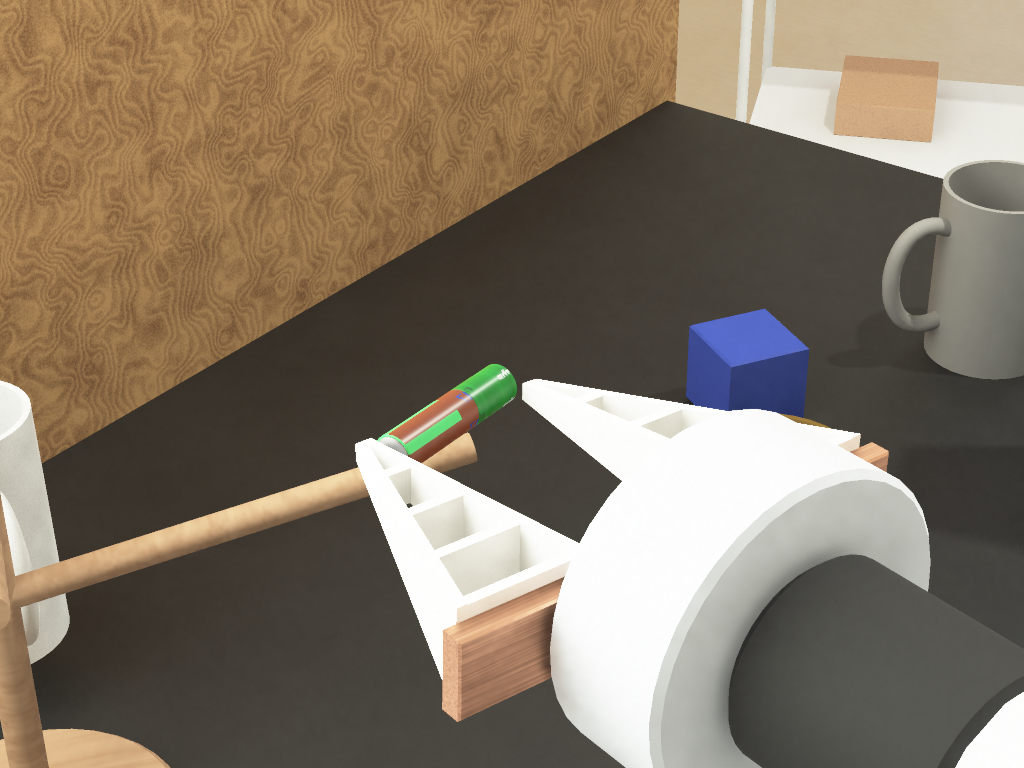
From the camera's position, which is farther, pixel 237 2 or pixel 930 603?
pixel 237 2

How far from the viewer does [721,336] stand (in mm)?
1070

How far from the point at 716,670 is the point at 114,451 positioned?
74.2 centimetres

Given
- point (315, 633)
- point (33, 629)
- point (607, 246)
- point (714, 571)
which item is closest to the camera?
point (714, 571)

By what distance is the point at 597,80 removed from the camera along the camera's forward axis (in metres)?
1.382

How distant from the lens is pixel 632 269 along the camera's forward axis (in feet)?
4.066

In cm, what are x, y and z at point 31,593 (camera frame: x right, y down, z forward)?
(-18.3, 8.0, 73.9)

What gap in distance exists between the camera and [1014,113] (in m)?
2.155

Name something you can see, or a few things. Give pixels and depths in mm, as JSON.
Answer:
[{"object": "battery", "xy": [452, 414], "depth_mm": 458}, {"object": "block", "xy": [747, 365], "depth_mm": 1048}]

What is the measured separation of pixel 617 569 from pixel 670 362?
0.776 metres

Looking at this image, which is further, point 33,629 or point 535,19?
point 535,19

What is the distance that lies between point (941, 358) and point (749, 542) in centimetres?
80.3

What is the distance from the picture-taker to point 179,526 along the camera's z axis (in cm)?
75.1

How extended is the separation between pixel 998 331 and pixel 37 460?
55.3cm

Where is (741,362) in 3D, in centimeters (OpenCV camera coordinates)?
(12.4, -1.2, 104.7)

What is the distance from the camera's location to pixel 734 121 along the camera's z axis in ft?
4.707

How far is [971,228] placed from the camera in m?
1.081

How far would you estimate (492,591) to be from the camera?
0.379 meters
